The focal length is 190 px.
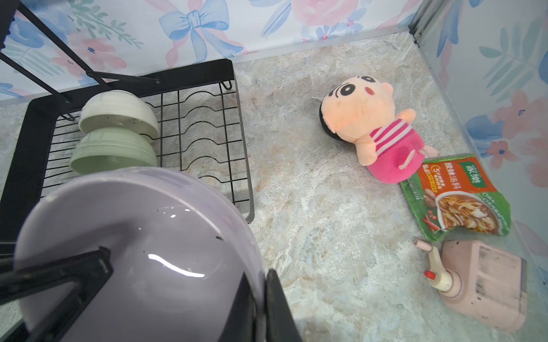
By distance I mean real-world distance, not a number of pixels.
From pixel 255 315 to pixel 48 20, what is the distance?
23.10 inches

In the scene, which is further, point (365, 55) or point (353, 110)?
point (365, 55)

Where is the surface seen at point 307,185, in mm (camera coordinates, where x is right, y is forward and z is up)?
(84, 357, -25)

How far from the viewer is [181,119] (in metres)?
0.420

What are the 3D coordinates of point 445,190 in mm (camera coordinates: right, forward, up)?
(312, 325, -31)

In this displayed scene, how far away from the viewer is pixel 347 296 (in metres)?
0.298

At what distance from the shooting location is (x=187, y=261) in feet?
0.432

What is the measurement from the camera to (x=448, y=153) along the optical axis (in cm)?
35.7

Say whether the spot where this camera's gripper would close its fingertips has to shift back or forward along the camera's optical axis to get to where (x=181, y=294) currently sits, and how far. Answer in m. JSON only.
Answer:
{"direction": "forward", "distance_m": 0.035}

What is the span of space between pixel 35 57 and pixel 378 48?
0.771 meters

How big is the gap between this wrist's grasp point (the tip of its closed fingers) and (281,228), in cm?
24.7

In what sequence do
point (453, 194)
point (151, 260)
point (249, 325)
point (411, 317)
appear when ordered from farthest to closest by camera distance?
point (453, 194)
point (411, 317)
point (151, 260)
point (249, 325)

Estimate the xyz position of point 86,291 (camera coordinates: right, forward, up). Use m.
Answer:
(-0.092, 0.100, -0.059)

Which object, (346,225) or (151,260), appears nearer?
(151,260)

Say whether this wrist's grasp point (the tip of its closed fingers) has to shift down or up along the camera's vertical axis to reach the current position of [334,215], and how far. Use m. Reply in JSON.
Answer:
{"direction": "down", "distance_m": 0.022}

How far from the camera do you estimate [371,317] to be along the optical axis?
0.942 ft

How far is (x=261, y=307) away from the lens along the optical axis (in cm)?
7.0

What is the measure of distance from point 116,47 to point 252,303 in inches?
21.99

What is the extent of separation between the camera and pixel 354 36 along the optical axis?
470 millimetres

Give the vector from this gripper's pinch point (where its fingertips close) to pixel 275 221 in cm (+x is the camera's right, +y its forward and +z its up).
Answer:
(2.3, 24.5, -3.3)

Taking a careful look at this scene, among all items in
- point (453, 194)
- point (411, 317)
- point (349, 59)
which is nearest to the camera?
point (411, 317)

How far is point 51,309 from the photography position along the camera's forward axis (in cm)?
9.9

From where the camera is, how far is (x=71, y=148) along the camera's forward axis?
41.7 cm

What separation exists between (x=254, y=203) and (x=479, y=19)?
51.5 cm

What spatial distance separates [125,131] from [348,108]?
1.153 ft

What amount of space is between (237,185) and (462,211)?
37.5 centimetres

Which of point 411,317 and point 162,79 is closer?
point 411,317
